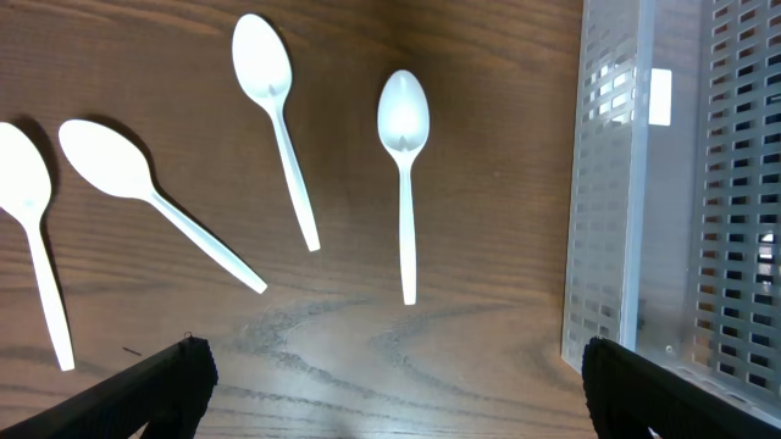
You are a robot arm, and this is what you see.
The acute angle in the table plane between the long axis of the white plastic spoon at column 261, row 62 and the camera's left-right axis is 81 deg.
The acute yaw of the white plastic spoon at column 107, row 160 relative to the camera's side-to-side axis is 47 deg.
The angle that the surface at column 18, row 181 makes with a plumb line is 83 deg.
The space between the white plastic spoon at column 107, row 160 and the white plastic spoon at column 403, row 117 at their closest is 10 centimetres.
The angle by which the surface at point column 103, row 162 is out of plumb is 84 deg.
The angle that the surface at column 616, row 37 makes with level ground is 80 deg.
